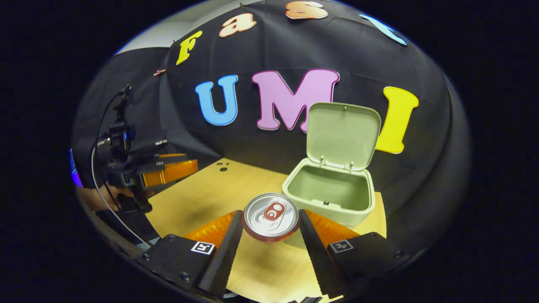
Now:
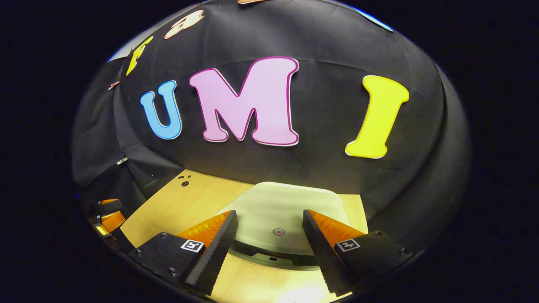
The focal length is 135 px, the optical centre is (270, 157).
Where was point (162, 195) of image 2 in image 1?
[198, 176]
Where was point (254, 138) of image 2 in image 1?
[301, 129]
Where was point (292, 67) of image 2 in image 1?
[335, 78]
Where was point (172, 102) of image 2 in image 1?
[232, 93]
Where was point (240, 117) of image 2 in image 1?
[293, 111]
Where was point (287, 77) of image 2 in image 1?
[331, 85]
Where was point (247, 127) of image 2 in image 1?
[297, 119]
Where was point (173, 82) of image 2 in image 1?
[235, 77]
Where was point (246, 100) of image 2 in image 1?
[300, 99]
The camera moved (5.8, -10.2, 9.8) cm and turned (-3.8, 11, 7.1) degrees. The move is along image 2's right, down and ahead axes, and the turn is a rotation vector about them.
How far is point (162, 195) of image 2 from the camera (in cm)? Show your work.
In image 1: (198, 176)
Lens distortion: too large to triangulate
Estimated depth ≈ 57.7 cm
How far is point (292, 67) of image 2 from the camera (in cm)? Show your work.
In image 1: (335, 78)
Lens distortion: too large to triangulate
Estimated depth ≈ 25.9 cm
